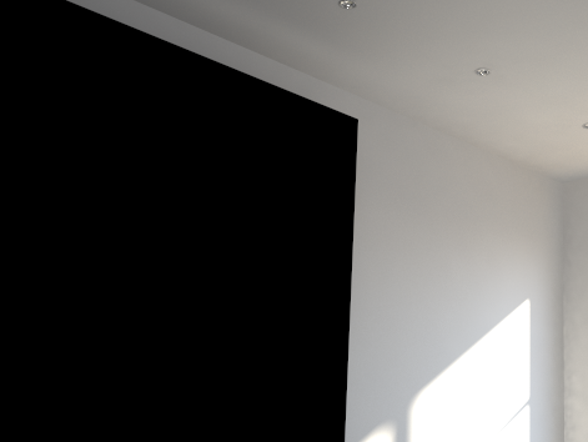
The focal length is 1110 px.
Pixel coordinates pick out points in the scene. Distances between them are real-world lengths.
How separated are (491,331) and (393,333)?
60cm

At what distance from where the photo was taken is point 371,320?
421 cm

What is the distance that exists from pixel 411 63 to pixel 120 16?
105 centimetres

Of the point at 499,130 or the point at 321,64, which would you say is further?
the point at 499,130

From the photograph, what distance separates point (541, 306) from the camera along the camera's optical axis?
492 centimetres

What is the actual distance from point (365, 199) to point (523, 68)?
0.79 m

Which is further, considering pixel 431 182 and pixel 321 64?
pixel 431 182

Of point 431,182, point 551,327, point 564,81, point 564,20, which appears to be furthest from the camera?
point 551,327

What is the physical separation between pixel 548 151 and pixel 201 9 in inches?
70.5

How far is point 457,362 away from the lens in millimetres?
4479

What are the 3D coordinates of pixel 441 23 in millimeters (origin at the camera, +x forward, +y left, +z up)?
(3762, -500, 670)

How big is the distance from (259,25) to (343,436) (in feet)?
4.71

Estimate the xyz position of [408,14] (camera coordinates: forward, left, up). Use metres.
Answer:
(3.72, -0.39, 0.69)

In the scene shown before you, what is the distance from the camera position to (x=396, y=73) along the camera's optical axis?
4165mm

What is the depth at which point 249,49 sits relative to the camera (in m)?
4.07

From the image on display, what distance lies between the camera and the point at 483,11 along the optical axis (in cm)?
366

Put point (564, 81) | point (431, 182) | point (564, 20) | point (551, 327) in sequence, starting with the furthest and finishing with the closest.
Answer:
1. point (551, 327)
2. point (431, 182)
3. point (564, 81)
4. point (564, 20)

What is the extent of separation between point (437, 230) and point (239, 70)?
1105 millimetres

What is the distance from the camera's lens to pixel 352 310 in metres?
4.15

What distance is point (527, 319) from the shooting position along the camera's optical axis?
15.9 ft

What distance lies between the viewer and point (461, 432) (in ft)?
14.5

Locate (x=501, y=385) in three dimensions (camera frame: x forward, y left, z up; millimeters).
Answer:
(4631, -881, -700)
